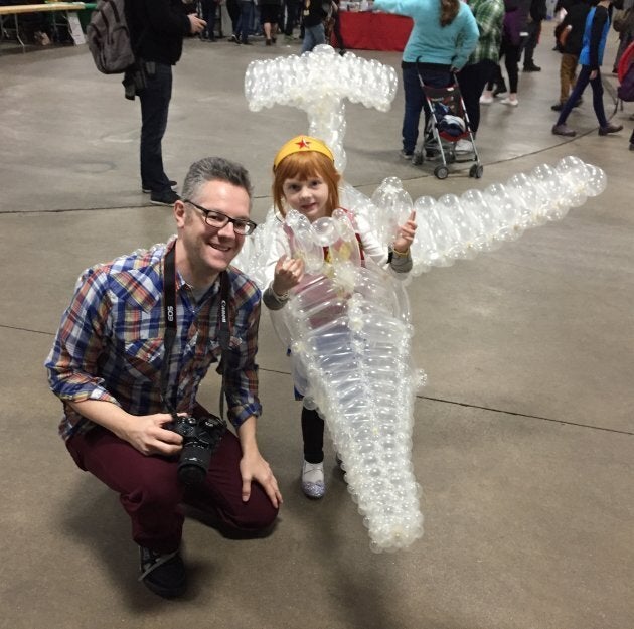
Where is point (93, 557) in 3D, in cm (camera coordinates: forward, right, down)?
(188, -63, 68)

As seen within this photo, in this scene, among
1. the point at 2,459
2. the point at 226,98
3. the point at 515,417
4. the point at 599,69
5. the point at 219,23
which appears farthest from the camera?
the point at 219,23

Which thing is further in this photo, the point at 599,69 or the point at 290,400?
the point at 599,69

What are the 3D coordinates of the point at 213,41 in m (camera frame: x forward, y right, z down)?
(12.23, -1.89, -4.99)

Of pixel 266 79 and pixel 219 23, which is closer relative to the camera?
pixel 266 79

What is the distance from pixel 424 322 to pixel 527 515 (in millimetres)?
1299

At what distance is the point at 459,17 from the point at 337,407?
4258 mm

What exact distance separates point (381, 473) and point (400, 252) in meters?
0.75

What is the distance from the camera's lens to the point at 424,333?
3164 mm

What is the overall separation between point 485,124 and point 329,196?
5.78 meters

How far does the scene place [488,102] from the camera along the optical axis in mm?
8273

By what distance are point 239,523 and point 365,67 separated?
180cm

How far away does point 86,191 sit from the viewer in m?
4.71

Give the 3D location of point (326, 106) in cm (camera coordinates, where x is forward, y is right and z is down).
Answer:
(264, 4, -82)

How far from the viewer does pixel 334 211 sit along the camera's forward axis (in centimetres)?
197

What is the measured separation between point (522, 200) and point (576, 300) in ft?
4.66

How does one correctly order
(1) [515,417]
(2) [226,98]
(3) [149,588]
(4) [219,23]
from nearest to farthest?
(3) [149,588], (1) [515,417], (2) [226,98], (4) [219,23]

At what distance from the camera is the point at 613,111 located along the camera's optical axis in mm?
8320

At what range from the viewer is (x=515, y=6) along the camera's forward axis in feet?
24.2

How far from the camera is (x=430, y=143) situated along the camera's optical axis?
18.5ft

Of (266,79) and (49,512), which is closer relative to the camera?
(49,512)

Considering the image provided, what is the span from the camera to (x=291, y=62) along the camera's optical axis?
262 centimetres

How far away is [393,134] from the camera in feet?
22.2
